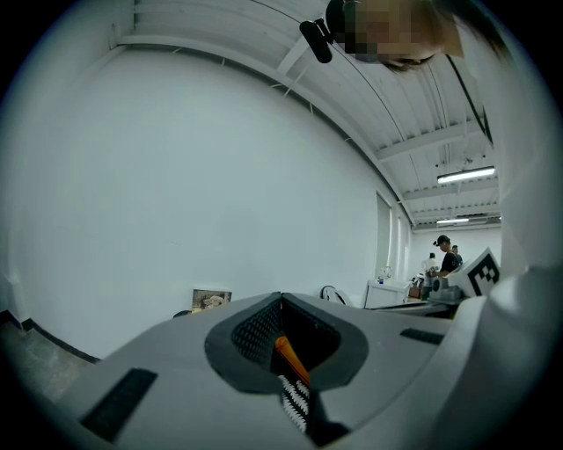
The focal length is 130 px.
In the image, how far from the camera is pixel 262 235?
0.86 m

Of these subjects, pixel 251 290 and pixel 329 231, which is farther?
pixel 329 231

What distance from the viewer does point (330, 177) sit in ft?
4.34

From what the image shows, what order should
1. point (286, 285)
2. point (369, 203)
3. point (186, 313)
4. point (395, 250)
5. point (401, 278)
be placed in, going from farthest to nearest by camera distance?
1. point (401, 278)
2. point (395, 250)
3. point (369, 203)
4. point (286, 285)
5. point (186, 313)

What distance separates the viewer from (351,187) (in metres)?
1.55

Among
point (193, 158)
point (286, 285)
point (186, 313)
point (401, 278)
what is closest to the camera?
point (186, 313)

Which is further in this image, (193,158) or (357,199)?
(357,199)

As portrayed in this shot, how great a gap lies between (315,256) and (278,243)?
0.38 meters

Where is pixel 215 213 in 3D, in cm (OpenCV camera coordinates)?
(-38.5, -7.3, 72.3)

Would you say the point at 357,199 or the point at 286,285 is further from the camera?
the point at 357,199

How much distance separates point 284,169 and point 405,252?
4.64m

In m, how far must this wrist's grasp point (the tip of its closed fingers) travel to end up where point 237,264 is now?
0.73

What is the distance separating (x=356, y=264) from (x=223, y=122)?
193.4 cm

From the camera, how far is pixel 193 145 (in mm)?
671

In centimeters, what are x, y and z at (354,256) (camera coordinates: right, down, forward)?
(84.2, 36.0, 143.1)

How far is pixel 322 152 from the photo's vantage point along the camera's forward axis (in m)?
1.31

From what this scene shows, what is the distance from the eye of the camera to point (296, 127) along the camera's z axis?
1145 millimetres

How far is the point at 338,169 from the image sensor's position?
56.56 inches

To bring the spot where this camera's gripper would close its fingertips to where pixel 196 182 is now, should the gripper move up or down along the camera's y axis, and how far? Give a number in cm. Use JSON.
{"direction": "up", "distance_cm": 30.6}

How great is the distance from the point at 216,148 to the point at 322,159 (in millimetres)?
1032

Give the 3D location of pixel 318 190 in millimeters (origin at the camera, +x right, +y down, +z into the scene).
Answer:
(343, -333, 1203)

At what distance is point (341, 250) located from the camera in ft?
4.28

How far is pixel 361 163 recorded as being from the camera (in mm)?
1848

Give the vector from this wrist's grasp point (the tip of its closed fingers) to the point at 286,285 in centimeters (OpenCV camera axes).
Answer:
(2.1, 38.3, 81.2)

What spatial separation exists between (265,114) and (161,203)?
3.541ft

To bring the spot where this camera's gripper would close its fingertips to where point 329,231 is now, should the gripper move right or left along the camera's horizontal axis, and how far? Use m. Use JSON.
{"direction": "right", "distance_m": 0.440}

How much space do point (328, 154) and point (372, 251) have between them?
58.95 inches
